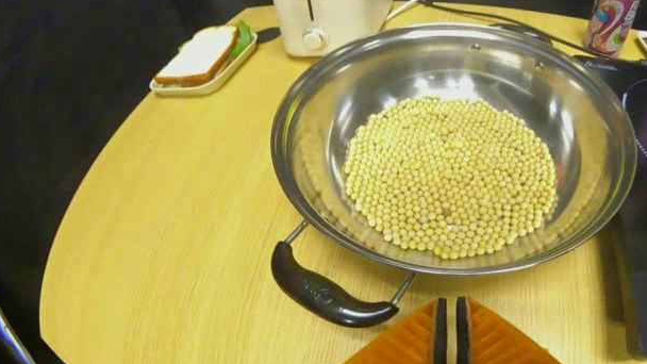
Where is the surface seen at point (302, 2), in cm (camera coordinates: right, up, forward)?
(-4.4, 22.9, 35.2)

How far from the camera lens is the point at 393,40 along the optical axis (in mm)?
288

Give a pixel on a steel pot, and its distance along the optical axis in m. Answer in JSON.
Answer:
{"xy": [421, 75], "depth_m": 0.301}

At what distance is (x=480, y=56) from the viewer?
10.84 inches

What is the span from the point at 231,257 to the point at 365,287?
115 millimetres

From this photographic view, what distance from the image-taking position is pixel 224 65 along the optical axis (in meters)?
0.426

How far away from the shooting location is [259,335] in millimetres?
225

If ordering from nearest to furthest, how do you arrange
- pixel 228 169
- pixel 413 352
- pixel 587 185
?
pixel 413 352 → pixel 587 185 → pixel 228 169

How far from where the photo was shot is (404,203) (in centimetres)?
24.6

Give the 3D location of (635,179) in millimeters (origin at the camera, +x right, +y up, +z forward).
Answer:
(217, -2, 166)

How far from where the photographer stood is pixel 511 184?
0.749 feet

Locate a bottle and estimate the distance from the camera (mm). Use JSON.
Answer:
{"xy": [615, 3], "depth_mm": 246}

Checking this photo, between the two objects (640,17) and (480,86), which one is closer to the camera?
(480,86)

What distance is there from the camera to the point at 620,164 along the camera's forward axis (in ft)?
0.504

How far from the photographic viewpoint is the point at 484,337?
101mm

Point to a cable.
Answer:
(485, 18)

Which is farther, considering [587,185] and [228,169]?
[228,169]

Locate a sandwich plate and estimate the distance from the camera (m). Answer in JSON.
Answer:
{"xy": [200, 59], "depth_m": 0.424}

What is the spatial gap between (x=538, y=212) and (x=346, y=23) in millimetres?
317

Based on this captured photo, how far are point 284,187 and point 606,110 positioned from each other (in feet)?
0.778
